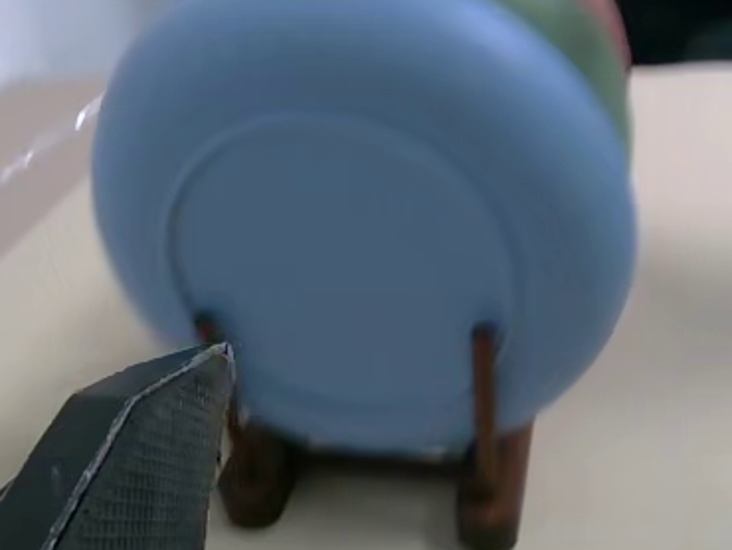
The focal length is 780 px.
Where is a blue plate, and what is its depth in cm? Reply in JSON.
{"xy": [361, 230], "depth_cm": 23.9}
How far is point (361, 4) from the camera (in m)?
0.21
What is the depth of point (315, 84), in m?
0.21
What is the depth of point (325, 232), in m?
0.24
